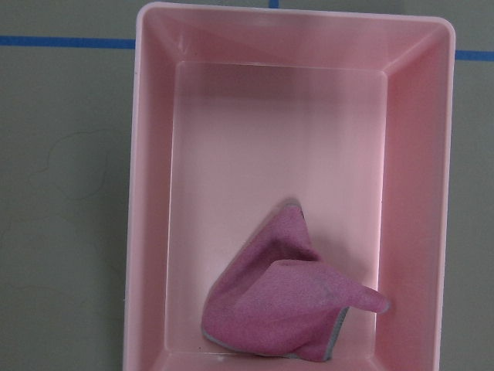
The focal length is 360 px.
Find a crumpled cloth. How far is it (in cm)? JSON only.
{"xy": [285, 310], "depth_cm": 32.2}
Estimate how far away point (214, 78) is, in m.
0.371
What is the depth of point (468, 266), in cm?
38.1
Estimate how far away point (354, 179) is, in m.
0.377
